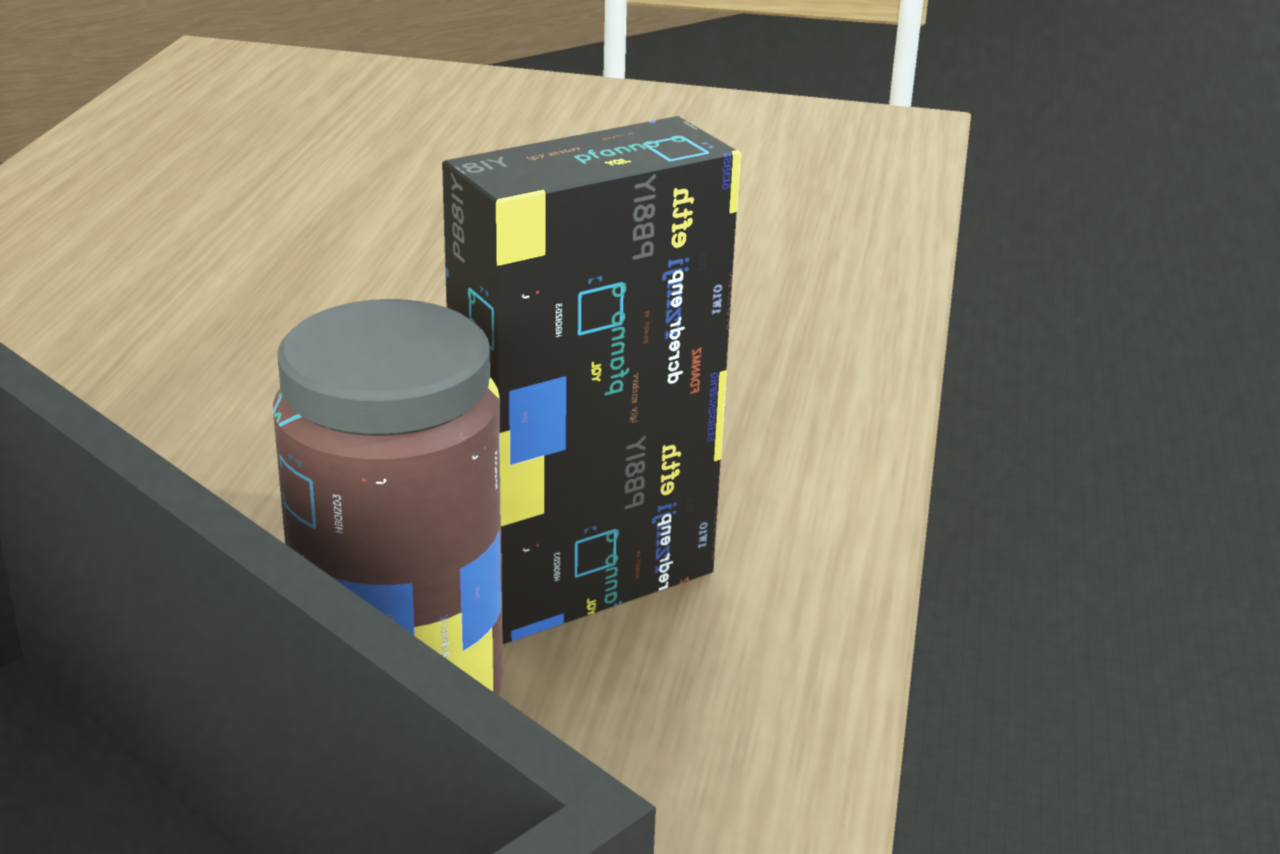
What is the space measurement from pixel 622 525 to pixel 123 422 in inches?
9.84

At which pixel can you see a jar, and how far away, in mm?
(398, 469), 500 mm

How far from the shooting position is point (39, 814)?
52.6cm

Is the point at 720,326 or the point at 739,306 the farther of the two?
the point at 739,306

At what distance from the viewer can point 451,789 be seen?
40.4cm

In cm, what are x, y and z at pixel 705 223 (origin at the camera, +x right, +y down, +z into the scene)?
(2.2, -6.8, 57.0)

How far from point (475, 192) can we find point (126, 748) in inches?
8.31

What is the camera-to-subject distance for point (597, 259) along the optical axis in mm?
553

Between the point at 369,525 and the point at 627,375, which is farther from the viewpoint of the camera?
the point at 627,375

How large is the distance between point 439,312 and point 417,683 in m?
0.163

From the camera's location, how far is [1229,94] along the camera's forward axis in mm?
3911

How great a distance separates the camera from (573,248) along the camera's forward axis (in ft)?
1.791

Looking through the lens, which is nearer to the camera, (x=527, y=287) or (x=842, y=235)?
(x=527, y=287)

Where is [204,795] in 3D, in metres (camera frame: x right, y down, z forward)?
(-0.132, 0.112, 0.516)

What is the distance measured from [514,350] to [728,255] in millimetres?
84

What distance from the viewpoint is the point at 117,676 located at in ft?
1.750

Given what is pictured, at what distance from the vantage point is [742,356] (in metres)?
0.803

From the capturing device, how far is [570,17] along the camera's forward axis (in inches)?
158.03
